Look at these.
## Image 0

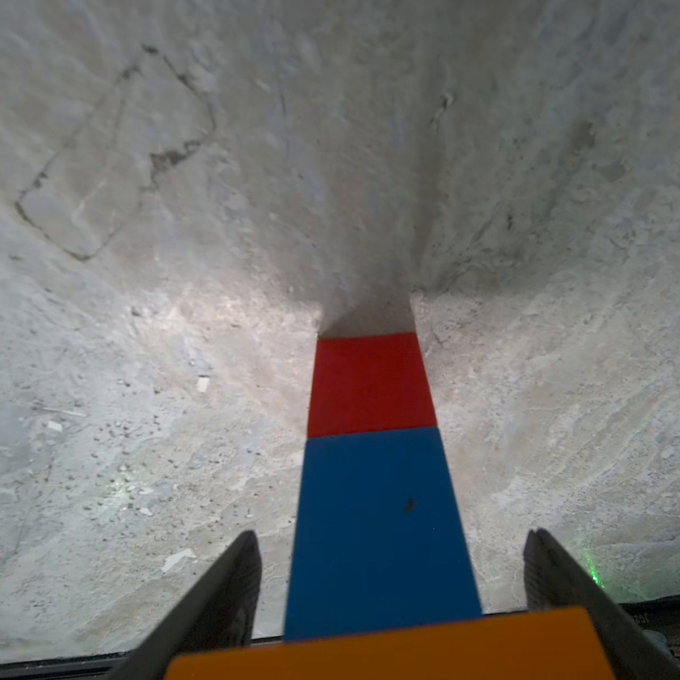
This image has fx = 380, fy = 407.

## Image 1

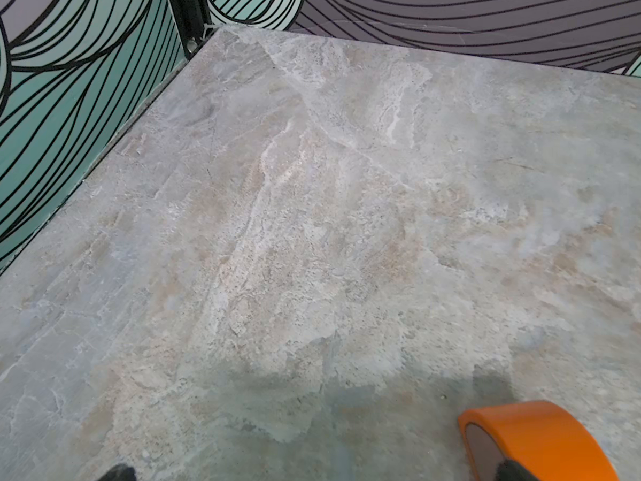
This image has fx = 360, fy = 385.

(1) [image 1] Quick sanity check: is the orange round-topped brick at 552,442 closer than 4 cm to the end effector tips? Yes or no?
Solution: no
